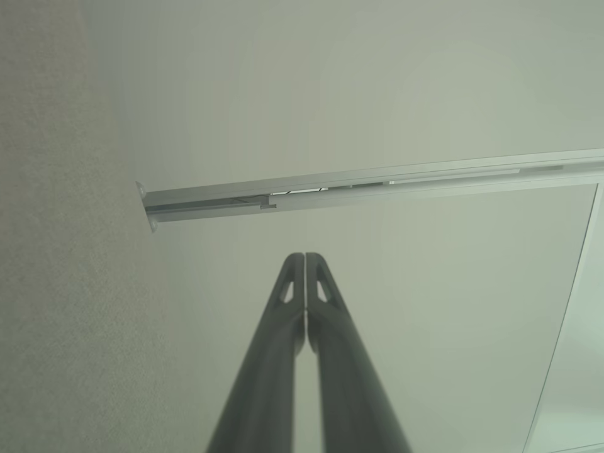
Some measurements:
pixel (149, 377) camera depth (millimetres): 283
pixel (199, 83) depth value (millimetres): 468
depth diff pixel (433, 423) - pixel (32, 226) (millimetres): 575
